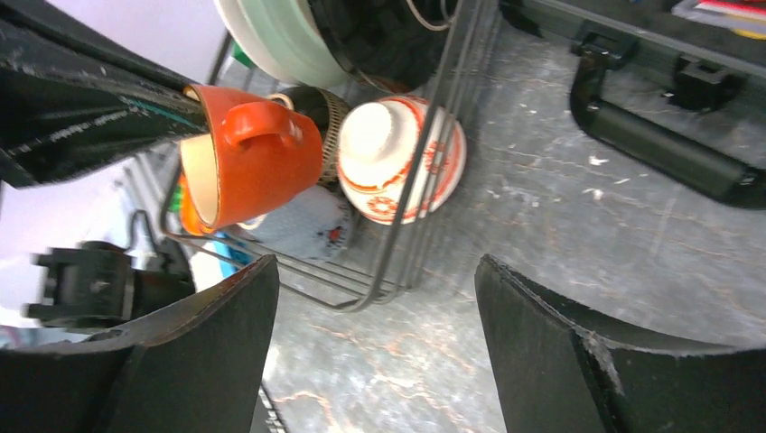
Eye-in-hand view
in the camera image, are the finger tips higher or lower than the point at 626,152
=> lower
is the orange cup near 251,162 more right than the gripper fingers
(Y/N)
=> N
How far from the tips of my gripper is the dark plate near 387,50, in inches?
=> 7.5 inches
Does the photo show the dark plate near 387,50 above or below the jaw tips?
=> above
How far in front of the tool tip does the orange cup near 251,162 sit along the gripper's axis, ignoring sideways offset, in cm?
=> 3.6 centimetres
